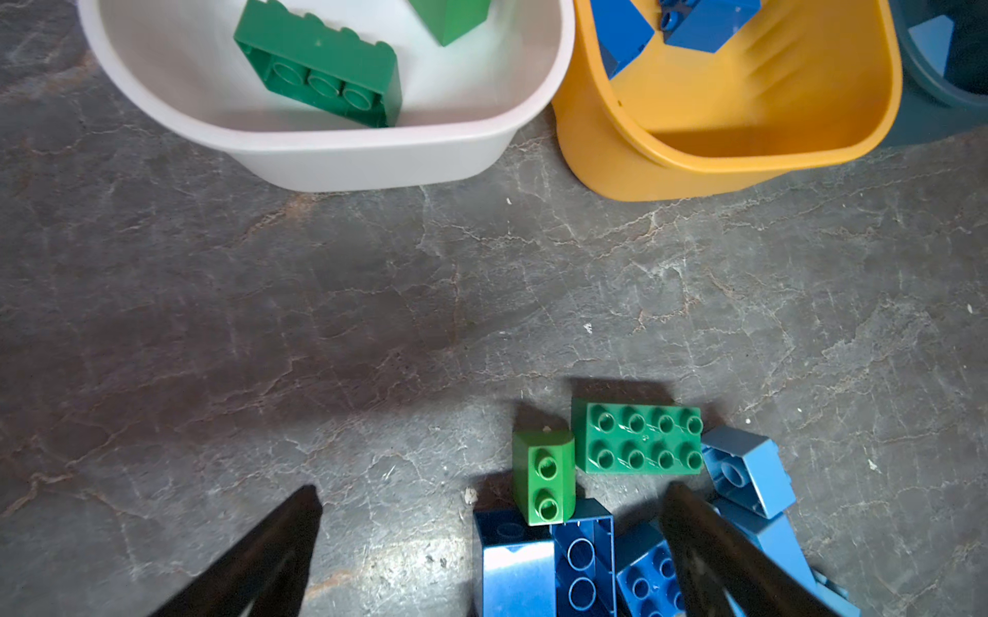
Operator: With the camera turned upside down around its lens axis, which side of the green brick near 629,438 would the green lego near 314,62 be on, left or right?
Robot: right
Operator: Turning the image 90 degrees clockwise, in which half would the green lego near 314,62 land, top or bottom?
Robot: top
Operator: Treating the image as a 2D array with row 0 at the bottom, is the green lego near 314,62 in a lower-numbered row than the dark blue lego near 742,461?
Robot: no
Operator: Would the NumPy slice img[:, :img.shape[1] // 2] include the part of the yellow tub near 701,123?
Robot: no
